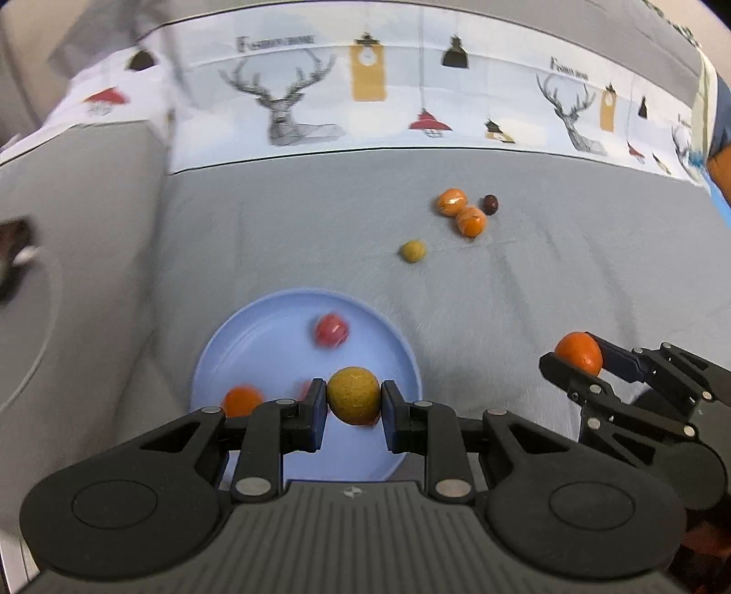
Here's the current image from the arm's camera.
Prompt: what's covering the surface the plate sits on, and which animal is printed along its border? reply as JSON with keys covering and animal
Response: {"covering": "grey cloth", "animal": "deer"}

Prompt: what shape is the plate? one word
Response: round

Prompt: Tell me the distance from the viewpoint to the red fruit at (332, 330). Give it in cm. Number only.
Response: 30.4

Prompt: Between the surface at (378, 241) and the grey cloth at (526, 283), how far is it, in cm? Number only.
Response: 18.7

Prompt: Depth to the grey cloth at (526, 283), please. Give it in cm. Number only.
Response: 37.5

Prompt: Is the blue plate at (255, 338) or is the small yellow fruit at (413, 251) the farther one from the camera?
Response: small yellow fruit

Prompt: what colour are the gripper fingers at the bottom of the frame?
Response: The gripper fingers are black.

